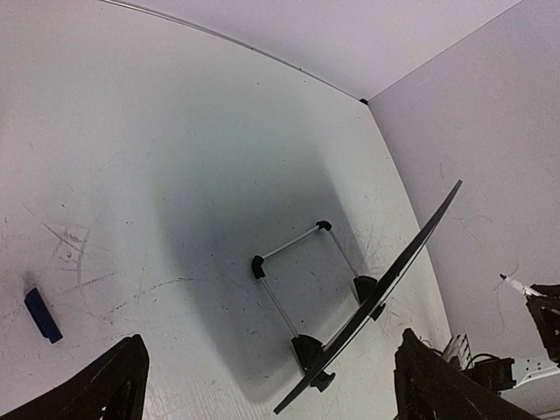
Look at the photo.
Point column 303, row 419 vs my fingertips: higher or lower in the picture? lower
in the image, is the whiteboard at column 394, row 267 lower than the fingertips no
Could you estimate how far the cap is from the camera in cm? 16.5
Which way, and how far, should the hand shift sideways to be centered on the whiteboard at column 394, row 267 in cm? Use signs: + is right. +6.1
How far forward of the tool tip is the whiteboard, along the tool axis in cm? 5.1
